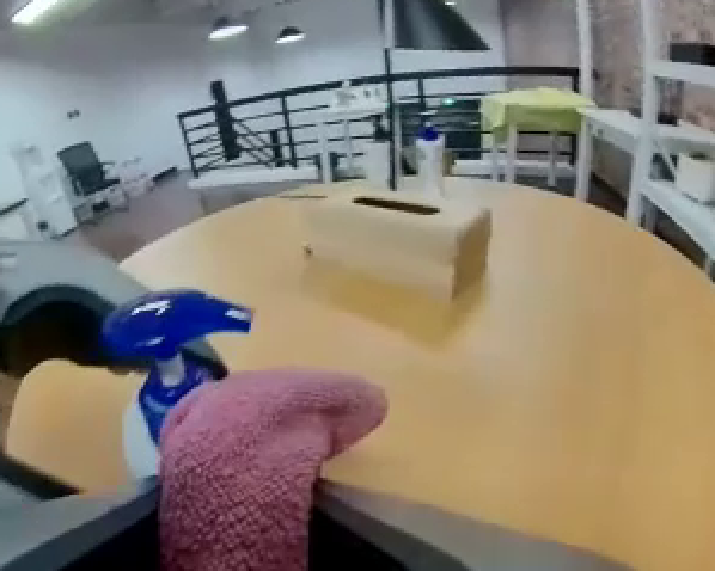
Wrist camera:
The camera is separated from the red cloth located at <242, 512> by seven centimetres.
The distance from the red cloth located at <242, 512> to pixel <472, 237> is forty-one centimetres.
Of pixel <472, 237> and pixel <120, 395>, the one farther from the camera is pixel <472, 237>.
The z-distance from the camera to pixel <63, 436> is twenty-six centimetres.
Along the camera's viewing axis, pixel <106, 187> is three hundred thirty-two centimetres out.
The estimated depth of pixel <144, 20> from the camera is three hundred seventy centimetres.
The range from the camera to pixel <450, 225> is forty-two centimetres.
